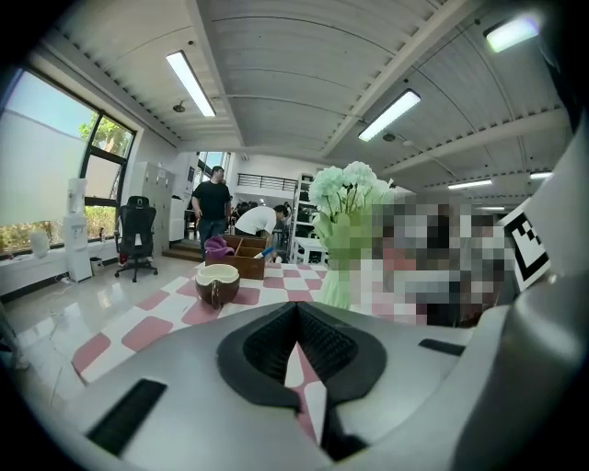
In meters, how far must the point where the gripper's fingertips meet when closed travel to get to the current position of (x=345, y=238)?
0.115

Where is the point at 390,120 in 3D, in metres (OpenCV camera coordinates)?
(1.272, -1.513, 1.301)

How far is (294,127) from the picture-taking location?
234.7cm

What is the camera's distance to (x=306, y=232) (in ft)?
9.771

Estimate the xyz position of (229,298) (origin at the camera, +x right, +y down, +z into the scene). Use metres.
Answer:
(-0.140, 0.138, 0.271)

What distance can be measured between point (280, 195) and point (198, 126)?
3304mm

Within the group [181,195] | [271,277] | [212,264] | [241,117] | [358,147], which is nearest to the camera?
[212,264]

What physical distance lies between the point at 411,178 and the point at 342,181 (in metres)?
5.078

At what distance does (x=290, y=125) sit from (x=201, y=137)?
2283 millimetres

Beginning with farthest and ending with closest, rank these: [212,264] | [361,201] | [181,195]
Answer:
[181,195] → [212,264] → [361,201]

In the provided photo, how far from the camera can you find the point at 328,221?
8.49 inches

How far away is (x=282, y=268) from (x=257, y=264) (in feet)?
0.547

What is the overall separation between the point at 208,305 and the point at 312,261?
2.604 meters

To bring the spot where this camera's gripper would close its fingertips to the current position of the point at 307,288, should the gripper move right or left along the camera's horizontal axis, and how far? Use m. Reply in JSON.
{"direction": "right", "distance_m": 0.033}

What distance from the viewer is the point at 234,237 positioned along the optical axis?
0.508 m

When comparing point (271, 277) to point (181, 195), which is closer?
point (271, 277)

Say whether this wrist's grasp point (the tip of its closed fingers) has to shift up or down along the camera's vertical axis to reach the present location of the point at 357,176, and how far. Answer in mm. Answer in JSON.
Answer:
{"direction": "up", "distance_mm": 132}

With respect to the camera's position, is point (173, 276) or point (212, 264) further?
point (173, 276)

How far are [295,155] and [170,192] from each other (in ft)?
9.866

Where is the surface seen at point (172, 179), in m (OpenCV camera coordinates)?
(-2.693, -1.227, 2.370)

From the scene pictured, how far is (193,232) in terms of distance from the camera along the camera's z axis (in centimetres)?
381.9

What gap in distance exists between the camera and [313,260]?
274.9cm

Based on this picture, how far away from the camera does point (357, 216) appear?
0.190m

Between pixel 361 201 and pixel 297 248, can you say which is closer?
pixel 361 201

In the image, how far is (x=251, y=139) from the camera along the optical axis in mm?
2796

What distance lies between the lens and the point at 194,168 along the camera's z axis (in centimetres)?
362.7

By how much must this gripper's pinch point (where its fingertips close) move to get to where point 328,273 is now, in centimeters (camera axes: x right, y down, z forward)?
(4.4, 0.6, 9.6)
